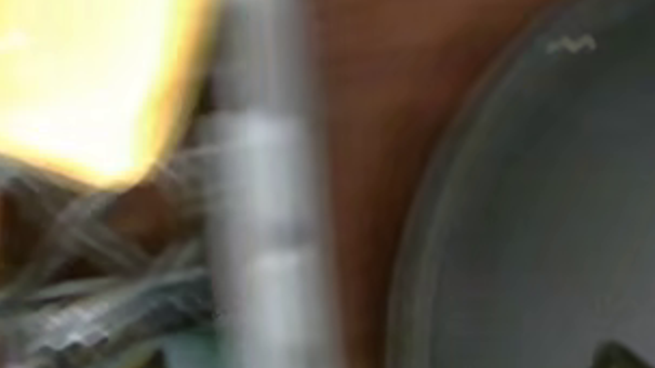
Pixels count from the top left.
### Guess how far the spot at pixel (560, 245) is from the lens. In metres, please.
0.282 metres

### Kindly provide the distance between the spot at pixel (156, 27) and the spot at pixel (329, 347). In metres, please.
0.159 metres

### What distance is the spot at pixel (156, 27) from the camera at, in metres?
0.181 metres

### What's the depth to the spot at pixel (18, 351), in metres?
0.286 metres

